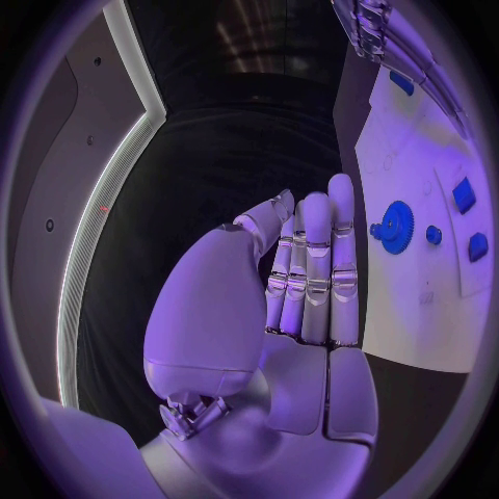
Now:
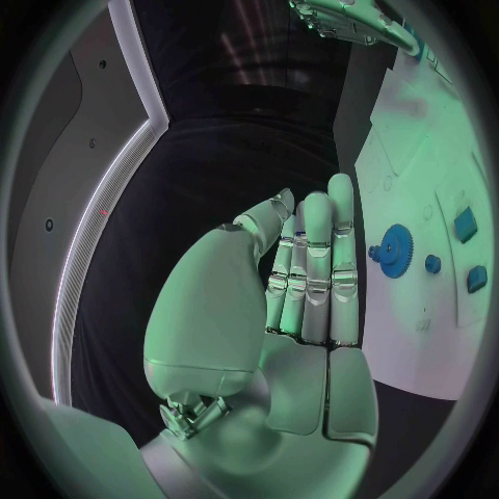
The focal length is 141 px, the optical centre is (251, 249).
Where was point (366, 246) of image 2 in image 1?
[367, 226]
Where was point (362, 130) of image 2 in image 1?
[361, 113]
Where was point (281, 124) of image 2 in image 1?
[279, 111]
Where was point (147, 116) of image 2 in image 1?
[144, 110]
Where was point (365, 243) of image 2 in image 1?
[366, 223]
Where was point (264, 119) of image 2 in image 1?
[262, 106]
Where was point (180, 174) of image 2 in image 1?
[179, 164]
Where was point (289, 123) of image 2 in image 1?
[288, 110]
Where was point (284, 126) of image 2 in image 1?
[283, 113]
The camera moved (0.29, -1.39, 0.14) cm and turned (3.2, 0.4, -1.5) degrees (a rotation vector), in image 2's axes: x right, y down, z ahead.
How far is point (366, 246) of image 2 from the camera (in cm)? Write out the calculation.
In image 1: (367, 226)
Lens distortion: too large to triangulate
Depth by eye ~ 23.1 cm
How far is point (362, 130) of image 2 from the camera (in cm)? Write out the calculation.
In image 1: (361, 113)
Lens distortion: too large to triangulate
Depth by eye ~ 25.8 cm
